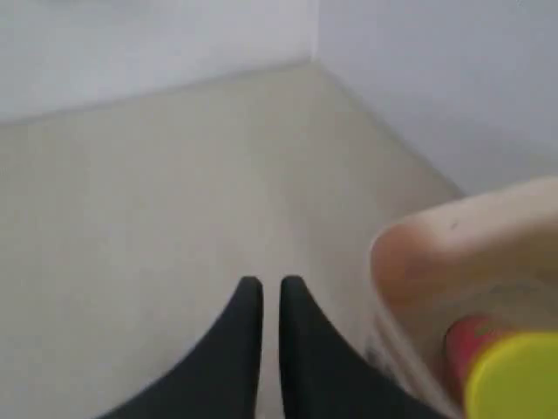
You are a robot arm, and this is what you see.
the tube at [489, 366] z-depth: 18.8cm.
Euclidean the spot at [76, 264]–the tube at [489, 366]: 42.5cm.
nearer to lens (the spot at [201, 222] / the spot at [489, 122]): The spot at [489, 122].
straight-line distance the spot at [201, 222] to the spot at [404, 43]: 32.6cm.
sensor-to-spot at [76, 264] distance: 47.5cm.
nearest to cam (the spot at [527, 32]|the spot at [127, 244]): The spot at [527, 32].
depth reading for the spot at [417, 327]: 40.4cm.
